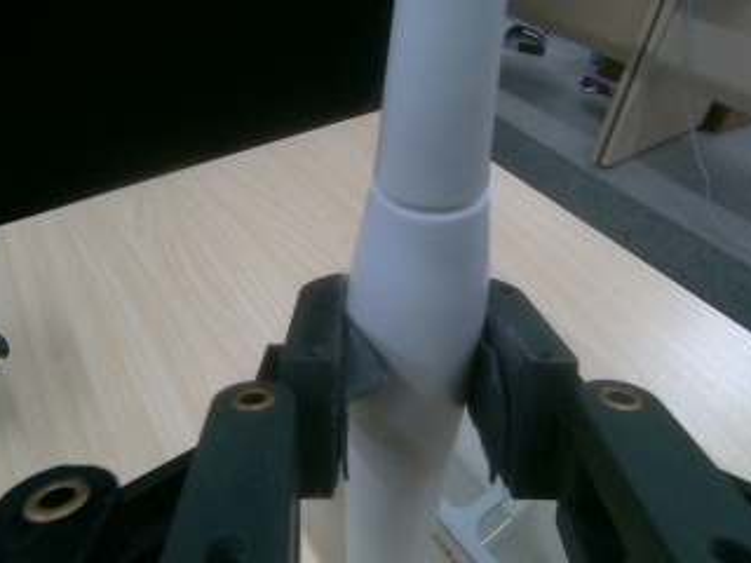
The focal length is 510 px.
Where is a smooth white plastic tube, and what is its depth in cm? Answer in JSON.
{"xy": [418, 275], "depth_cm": 8.0}
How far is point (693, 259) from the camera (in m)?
1.475
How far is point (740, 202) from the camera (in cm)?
166.3
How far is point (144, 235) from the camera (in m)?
0.455
